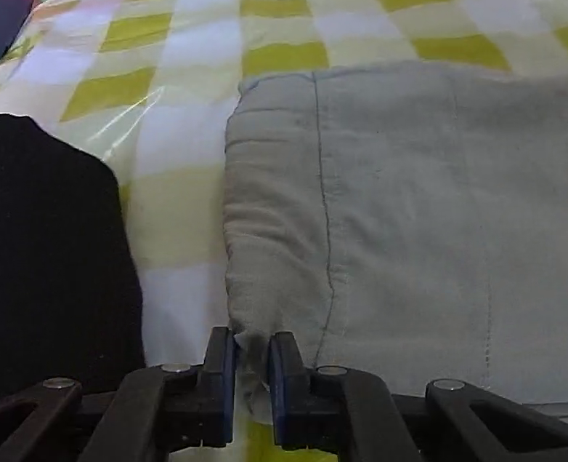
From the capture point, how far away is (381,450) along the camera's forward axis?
0.07 m

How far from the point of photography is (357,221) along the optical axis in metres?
0.19

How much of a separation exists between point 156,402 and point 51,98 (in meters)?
0.29

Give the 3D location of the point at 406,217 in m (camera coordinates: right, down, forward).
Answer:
(0.044, -0.005, 0.192)

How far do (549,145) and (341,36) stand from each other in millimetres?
172

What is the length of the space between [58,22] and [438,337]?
441mm

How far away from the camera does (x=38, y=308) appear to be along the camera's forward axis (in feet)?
0.59

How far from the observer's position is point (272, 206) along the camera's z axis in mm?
199

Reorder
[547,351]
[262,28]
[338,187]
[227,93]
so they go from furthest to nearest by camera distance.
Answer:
[262,28]
[227,93]
[338,187]
[547,351]

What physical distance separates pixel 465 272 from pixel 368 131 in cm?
7.8

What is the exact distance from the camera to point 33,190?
0.21 m

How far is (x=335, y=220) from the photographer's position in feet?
0.63

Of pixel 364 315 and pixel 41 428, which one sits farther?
pixel 364 315

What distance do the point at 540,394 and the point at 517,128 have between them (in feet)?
0.44

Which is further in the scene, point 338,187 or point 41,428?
point 338,187

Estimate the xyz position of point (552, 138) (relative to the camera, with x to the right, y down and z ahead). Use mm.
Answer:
(125, -42, 227)

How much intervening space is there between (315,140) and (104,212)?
9.8cm

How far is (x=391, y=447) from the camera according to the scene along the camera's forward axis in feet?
0.24

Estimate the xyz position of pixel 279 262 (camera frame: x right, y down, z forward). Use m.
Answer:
(-0.002, 0.010, 0.180)

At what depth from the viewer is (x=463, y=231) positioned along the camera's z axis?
18.9 cm

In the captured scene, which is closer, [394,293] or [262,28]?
[394,293]

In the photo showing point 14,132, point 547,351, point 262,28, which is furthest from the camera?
point 262,28

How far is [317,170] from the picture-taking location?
211 mm
